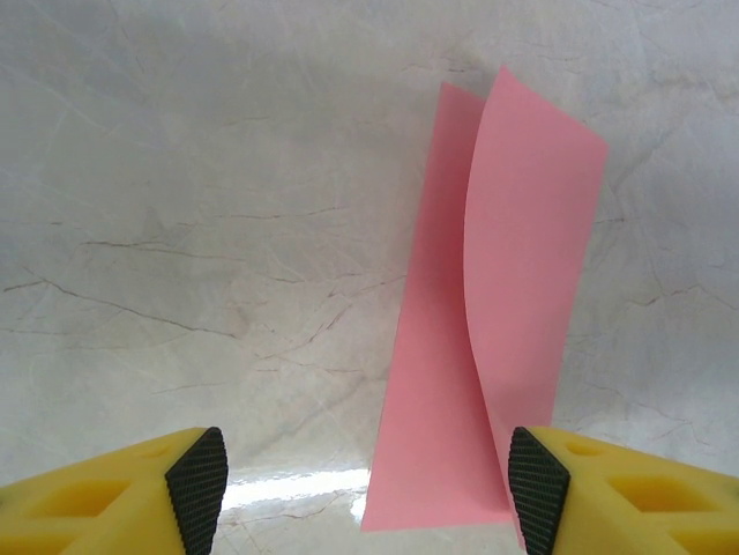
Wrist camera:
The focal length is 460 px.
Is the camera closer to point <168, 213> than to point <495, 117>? Yep
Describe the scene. A folded sheet of pink paper lies on a pale grey marble-patterned surface with thin brown veins. Two yellow gripper fingers with black ribbed pads reach in from the bottom corners, and the right one is at the paper's lower edge. A bright reflection shows on the surface near the bottom.
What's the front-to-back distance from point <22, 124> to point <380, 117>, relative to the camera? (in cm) Around 4.9 cm
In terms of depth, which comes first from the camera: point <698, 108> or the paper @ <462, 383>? The paper @ <462, 383>
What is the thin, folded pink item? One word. Paper
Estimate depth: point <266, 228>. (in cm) Around 16.2 cm
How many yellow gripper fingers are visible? Two
